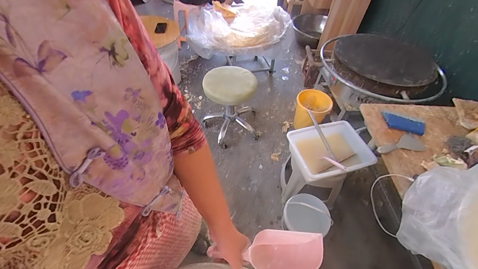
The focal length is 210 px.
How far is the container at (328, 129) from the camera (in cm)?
107.4
